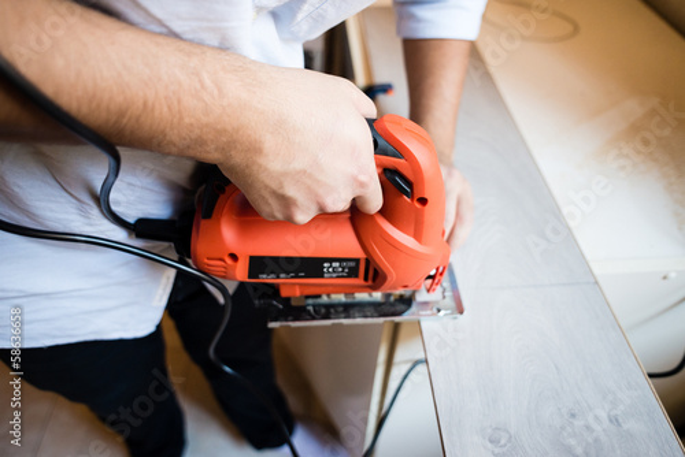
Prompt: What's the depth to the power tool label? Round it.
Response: Roughly 43 centimeters.

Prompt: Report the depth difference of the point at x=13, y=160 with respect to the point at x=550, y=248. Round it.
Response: Roughly -14 centimeters.

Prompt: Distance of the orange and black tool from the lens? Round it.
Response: Roughly 42 centimeters.

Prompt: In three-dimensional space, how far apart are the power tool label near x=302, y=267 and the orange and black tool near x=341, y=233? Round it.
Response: Roughly 5 centimeters.

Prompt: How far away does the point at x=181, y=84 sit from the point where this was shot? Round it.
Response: Roughly 30 centimeters.

